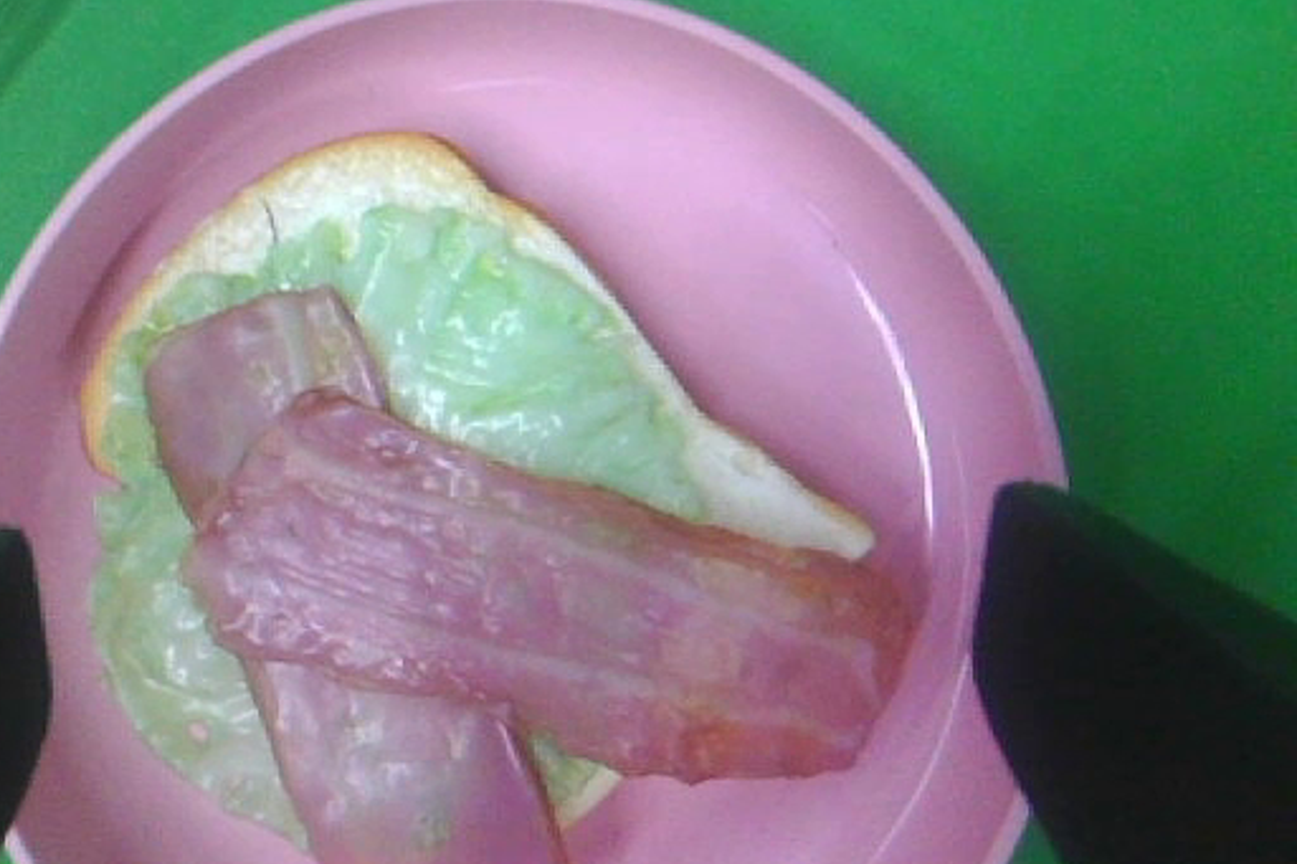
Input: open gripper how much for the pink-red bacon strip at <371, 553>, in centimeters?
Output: About 4.0cm across.
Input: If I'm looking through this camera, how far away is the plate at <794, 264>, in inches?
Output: I'd estimate 10.1in.
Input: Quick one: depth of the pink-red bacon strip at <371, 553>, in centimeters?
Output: Around 23.0cm.
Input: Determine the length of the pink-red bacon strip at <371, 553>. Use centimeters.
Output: close to 12.6cm
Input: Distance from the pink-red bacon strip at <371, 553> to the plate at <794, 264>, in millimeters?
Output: The distance is about 101mm.
